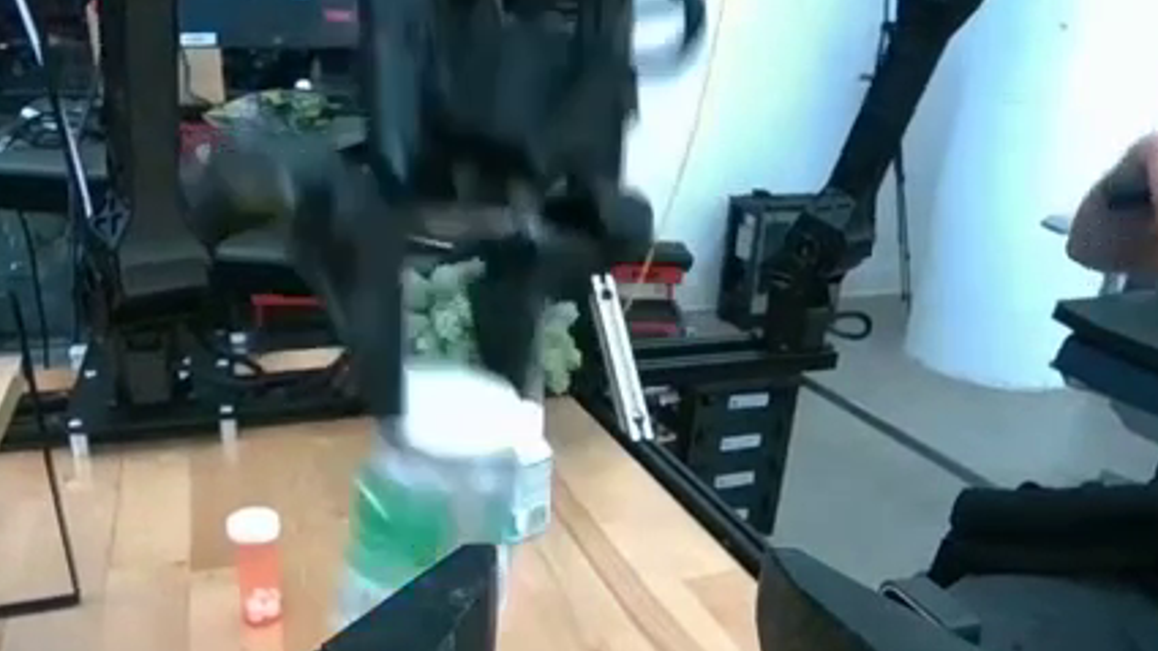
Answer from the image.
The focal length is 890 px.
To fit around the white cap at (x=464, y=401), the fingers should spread 4.4 cm.
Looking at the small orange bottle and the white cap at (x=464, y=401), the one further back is the small orange bottle.
